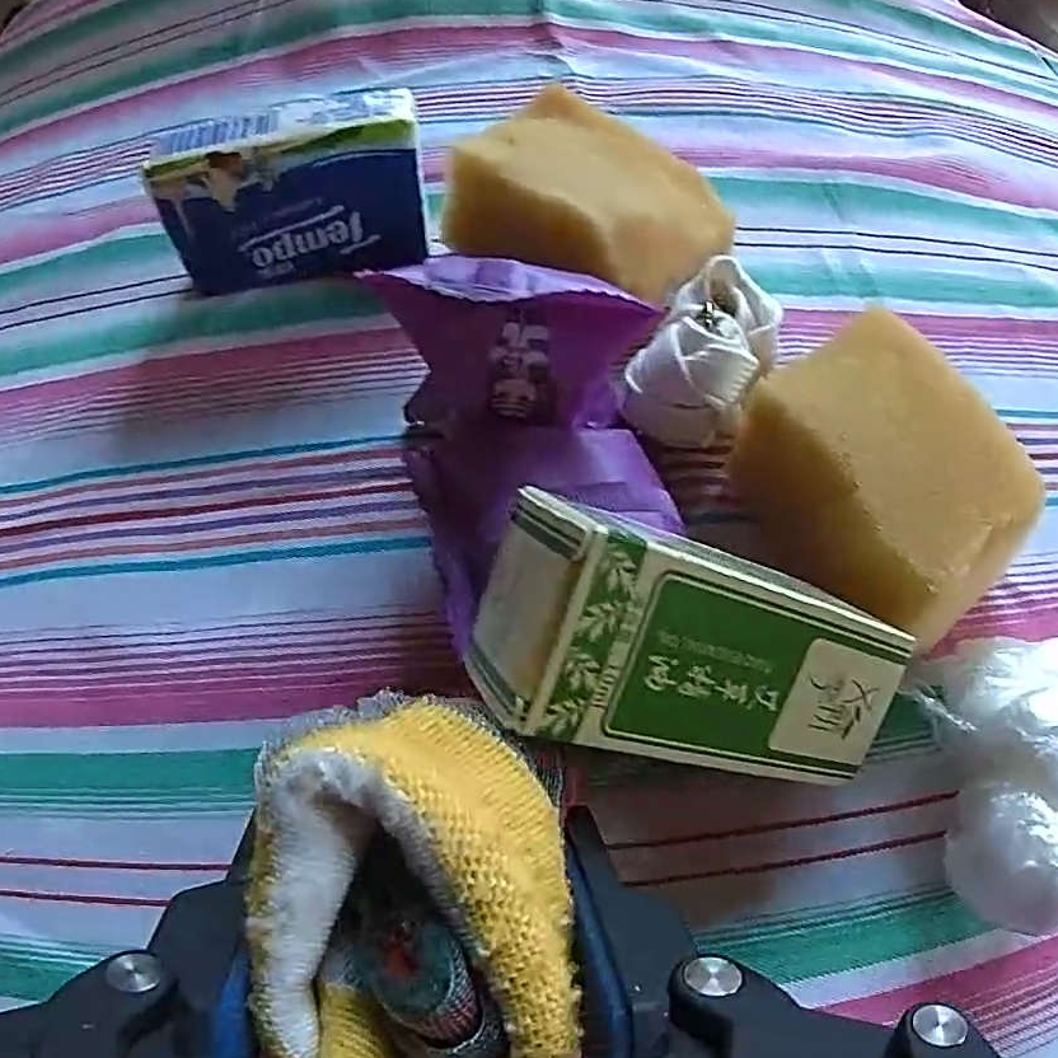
Prompt: Is the breadth of the small green-and-white box @ (x=618, y=632) smaller than 20 millimetres?
Response: no

Prompt: Which one is farther, camera-wise: the small green-and-white box @ (x=618, y=632) or the blue tissue pack @ (x=308, y=185)? Reply in plain English.
Response: It would be the blue tissue pack.

